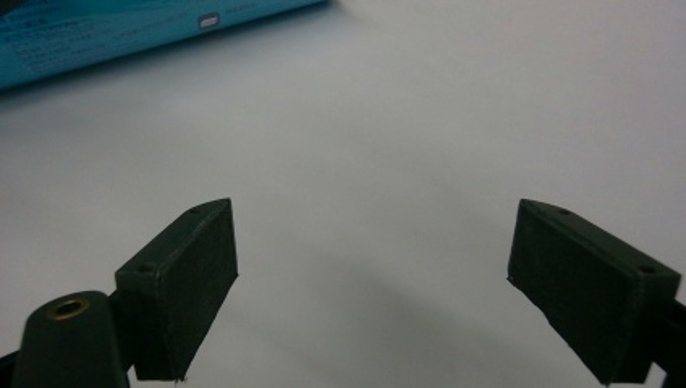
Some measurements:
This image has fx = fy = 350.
Which one is closer to the lens, point column 115, row 257 or point column 241, row 122, in this image? point column 115, row 257
Find the distance between point column 18, row 282 and point column 397, row 189. In centimeters, please. 16.0 centimeters
I want to know how far point column 397, row 189 is from the camera. In centimeters, please. 17.0 centimeters
Point column 487, row 348 is how far from the camera? In centimeters, please. 13.9 centimeters
